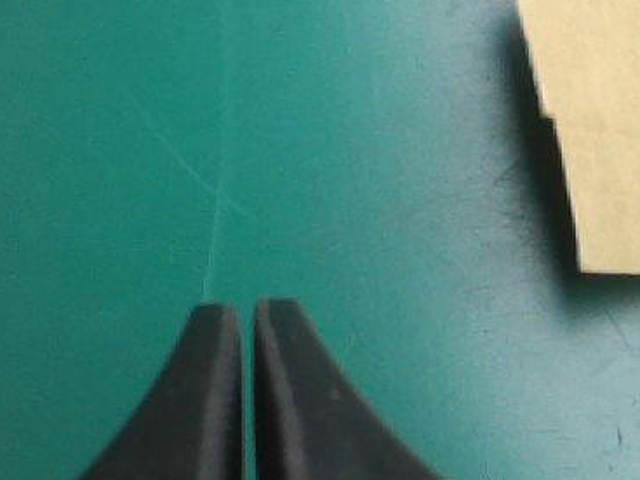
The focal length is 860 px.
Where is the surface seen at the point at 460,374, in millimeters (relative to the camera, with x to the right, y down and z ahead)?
(59, 57, 386)

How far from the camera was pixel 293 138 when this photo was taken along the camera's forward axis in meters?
0.427

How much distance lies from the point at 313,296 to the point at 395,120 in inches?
3.72

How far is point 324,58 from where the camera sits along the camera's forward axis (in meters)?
0.436

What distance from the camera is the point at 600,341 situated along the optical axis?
1.250 feet

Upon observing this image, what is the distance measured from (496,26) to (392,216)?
0.109 meters

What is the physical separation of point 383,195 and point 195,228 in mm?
93

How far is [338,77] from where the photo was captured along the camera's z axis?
432mm

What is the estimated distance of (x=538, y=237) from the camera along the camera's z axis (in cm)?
39.5

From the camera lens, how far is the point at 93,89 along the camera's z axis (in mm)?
454

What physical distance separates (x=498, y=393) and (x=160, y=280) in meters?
0.161

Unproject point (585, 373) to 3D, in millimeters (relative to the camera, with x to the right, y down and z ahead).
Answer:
(108, 54, 379)

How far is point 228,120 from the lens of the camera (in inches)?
17.14

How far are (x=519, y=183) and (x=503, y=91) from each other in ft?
0.154

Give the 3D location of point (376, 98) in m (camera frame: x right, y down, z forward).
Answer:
(0.028, -0.070, 0.425)

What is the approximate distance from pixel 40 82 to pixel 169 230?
0.396 feet

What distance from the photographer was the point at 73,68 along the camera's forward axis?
0.459 meters

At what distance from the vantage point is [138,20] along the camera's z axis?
0.461 meters
